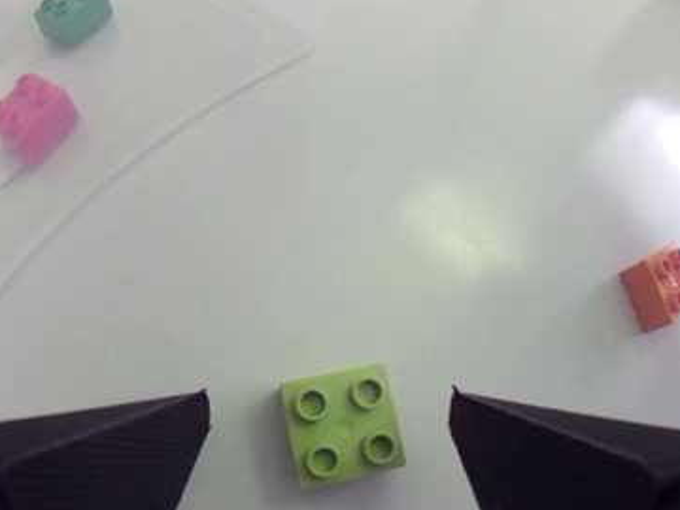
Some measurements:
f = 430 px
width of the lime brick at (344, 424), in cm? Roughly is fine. 3cm.
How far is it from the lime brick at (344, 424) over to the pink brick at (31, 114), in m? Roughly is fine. 0.17m.
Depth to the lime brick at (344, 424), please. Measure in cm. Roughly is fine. 12cm.
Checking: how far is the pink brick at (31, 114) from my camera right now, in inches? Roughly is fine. 5in.
